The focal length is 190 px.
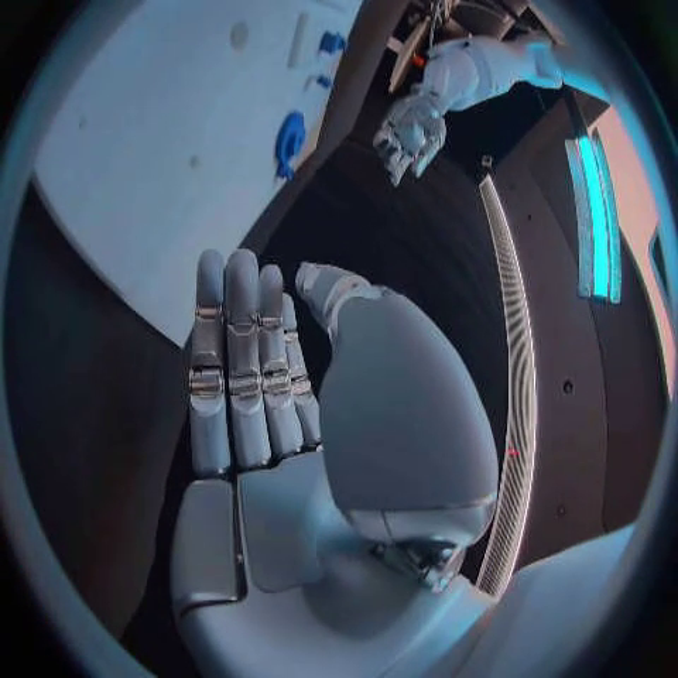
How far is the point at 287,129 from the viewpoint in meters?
0.175

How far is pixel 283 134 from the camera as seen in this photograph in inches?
7.02

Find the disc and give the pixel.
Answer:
(290, 141)
